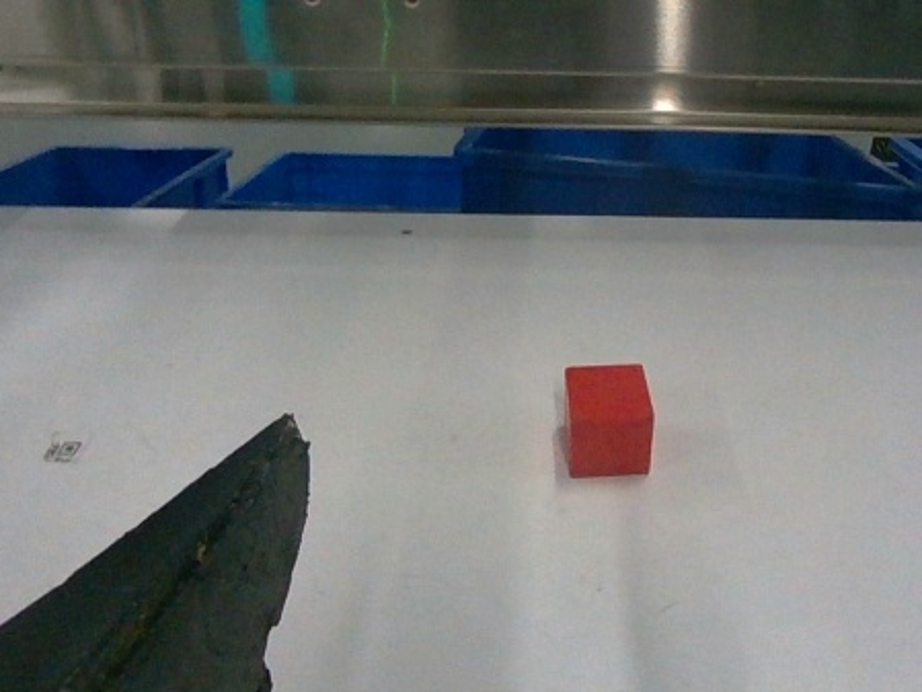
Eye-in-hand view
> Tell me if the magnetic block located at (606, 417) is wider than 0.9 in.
yes
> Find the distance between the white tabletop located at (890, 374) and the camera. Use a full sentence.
The camera sees the white tabletop located at (890, 374) at a depth of 0.435 m.
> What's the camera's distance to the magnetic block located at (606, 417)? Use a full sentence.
Looking through the camera, the magnetic block located at (606, 417) is about 0.348 m away.
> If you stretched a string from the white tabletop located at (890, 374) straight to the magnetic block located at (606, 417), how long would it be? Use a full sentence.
The segment joining the white tabletop located at (890, 374) and the magnetic block located at (606, 417) has a length of 0.176 m.
